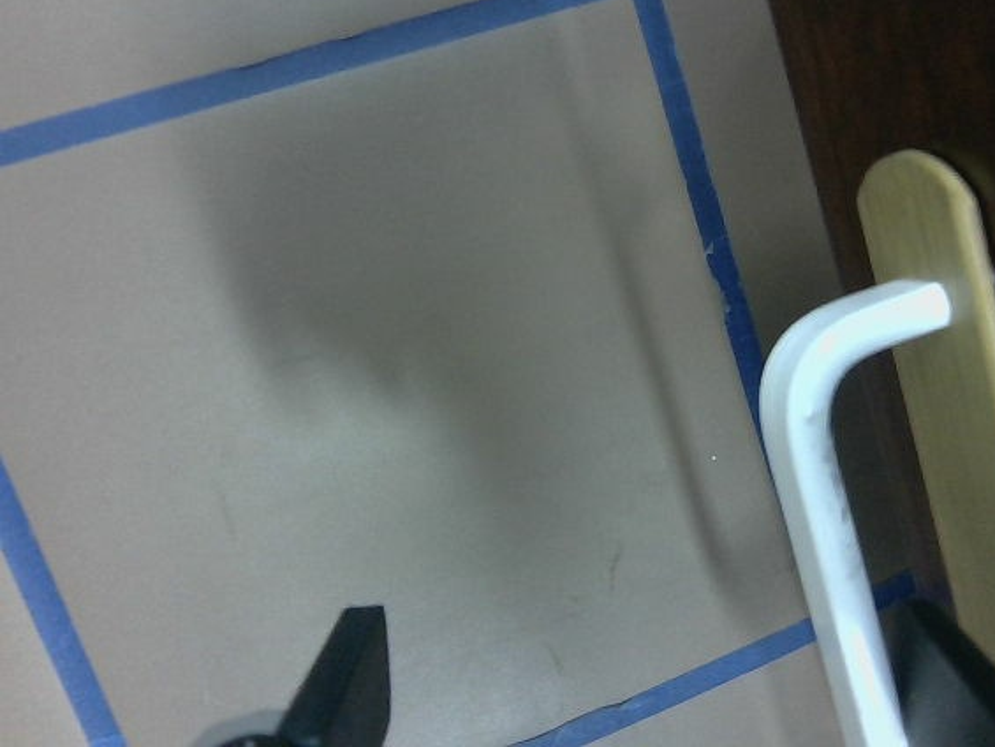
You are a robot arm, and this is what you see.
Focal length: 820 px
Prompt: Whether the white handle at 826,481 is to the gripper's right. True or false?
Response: true

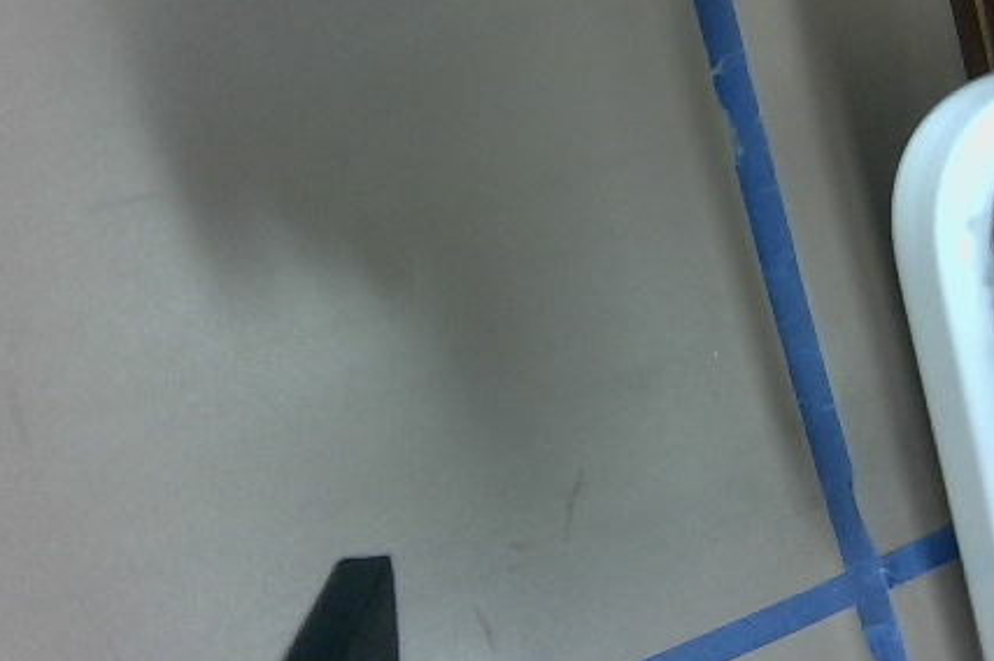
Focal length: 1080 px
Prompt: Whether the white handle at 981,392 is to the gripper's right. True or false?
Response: true

